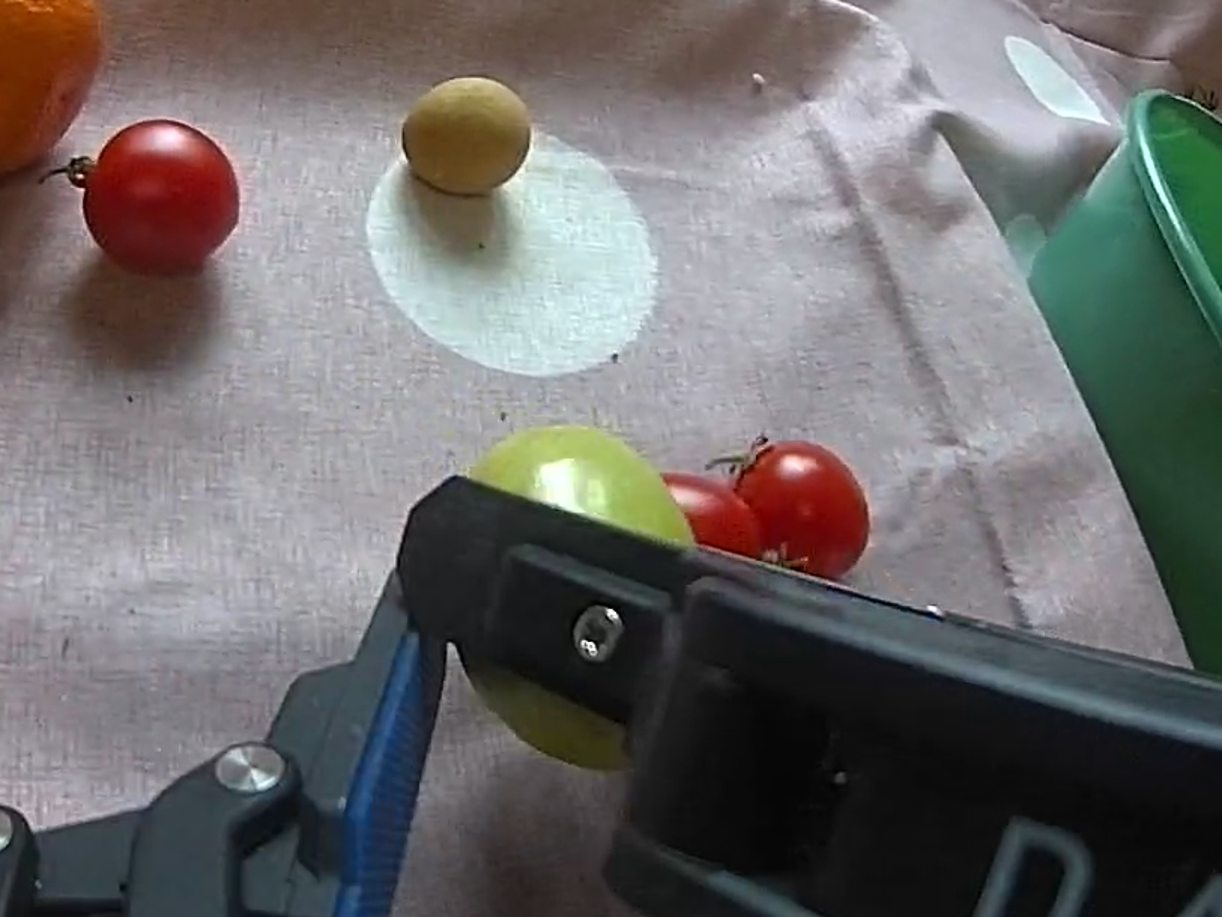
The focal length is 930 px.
Pulled directly away from the camera, would the green fruit near x=583, y=471 lead the way ahead of the small tan fruit near x=466, y=131?
A. yes
B. no

B

To touch the small tan fruit near x=466, y=131, would the camera have to travel farther than the green fruit near x=583, y=471 is from it?
A. no
B. yes

B

Taking the top-left corner as the origin, which would have the maximum y pixel coordinate, the small tan fruit near x=466, y=131 or the green fruit near x=583, y=471?
A. the small tan fruit
B. the green fruit

B

